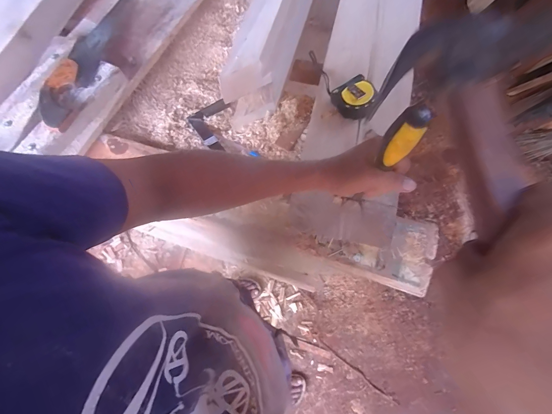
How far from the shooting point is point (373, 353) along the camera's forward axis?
47.15 inches

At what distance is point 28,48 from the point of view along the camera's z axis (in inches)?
27.95

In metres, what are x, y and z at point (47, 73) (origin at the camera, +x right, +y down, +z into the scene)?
(-0.483, -0.281, 0.624)

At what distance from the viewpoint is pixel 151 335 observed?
0.690ft

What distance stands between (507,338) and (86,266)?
268 mm

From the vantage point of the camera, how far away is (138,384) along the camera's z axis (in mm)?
189

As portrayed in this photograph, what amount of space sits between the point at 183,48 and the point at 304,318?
1.072 meters

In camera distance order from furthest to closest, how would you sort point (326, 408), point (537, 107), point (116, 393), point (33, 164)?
1. point (537, 107)
2. point (326, 408)
3. point (33, 164)
4. point (116, 393)

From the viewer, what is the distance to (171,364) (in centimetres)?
22.8

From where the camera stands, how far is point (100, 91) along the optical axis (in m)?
0.610

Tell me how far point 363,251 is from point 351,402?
955mm

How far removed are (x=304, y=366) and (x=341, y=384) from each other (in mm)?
159

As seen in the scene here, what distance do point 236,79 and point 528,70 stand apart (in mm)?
1863

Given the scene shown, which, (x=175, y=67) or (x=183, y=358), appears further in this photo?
(x=175, y=67)

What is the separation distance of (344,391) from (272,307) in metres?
0.422

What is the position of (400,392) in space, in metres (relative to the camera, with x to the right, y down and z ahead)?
(0.479, 0.712, 1.138)

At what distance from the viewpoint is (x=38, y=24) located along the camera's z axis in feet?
2.284

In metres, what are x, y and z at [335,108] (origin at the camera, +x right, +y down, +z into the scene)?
(0.110, -0.183, 0.548)

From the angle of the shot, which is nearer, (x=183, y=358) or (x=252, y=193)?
(x=183, y=358)

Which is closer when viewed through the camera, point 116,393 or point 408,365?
point 116,393

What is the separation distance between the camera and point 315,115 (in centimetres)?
55.3

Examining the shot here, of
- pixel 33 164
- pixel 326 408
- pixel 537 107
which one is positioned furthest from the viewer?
pixel 537 107

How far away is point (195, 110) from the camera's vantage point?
681 millimetres
